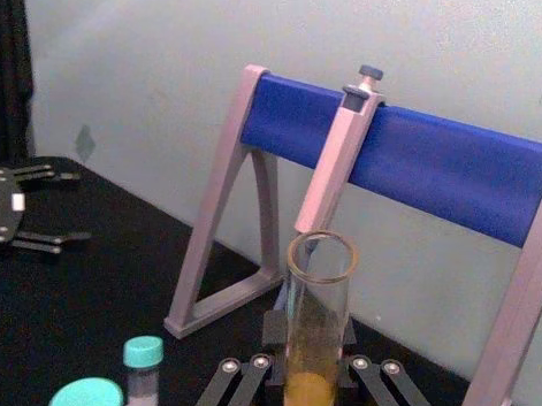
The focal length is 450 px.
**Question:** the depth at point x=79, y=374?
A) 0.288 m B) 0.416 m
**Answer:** B

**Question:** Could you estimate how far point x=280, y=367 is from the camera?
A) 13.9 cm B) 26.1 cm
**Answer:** A

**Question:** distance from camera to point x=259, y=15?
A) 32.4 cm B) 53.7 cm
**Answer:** B

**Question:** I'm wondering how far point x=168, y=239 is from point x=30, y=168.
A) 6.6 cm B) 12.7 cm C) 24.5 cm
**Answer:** C

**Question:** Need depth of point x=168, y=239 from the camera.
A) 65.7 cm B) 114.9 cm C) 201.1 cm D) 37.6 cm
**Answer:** A

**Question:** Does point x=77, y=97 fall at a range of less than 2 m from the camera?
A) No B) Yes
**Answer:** B

